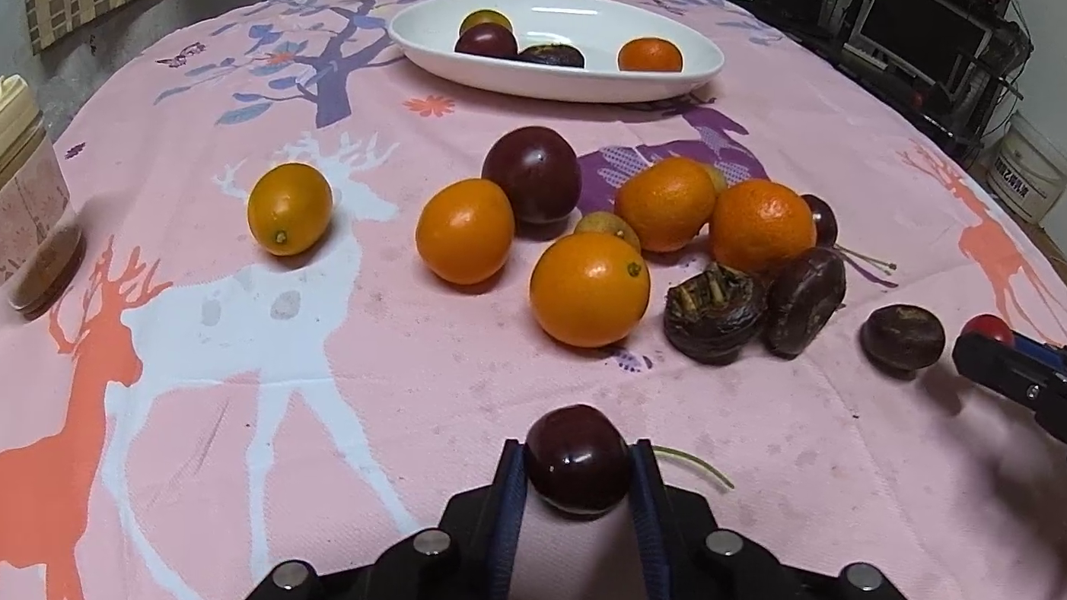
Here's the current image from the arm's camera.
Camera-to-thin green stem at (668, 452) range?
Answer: Approximately 0.137 m.
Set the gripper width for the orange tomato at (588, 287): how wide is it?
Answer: It's about 0.036 m across.
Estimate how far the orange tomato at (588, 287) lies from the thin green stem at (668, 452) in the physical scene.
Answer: Straight line: 0.054 m.
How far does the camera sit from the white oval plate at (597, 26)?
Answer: It's roughly 0.367 m from the lens.
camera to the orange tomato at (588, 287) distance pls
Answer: It's about 0.134 m away.
